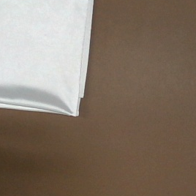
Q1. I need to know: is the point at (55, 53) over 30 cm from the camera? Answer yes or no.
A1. Yes.

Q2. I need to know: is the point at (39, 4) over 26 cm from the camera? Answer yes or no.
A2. Yes.

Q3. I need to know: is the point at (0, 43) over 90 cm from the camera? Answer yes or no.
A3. No.

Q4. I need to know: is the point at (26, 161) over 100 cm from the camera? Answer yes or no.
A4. No.

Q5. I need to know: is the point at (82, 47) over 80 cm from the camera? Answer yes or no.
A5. No.

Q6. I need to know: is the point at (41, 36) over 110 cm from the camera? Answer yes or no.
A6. No.

